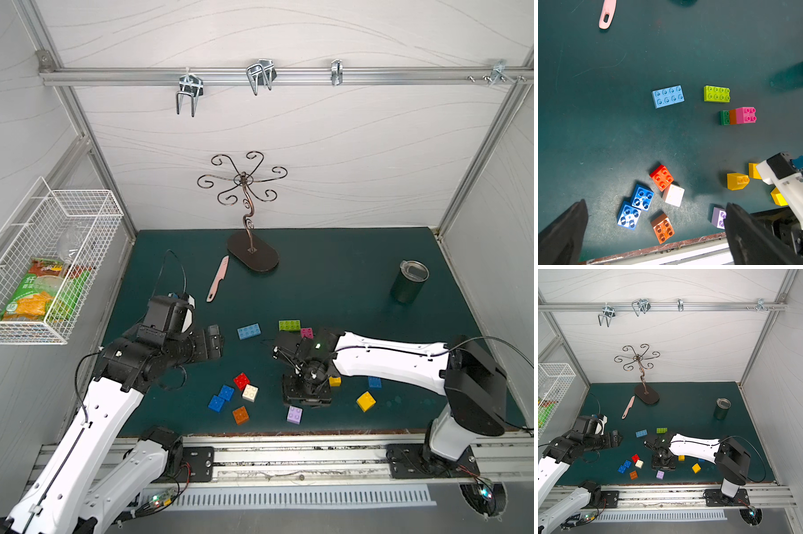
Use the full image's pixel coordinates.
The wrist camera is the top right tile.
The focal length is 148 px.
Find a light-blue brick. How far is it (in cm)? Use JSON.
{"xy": [667, 96], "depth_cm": 29.5}
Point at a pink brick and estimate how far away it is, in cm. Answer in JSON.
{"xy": [746, 114], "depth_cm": 30.4}
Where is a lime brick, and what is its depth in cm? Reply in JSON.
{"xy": [716, 94], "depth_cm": 32.8}
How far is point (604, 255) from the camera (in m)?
0.250
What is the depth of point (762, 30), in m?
0.405
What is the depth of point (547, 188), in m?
0.231
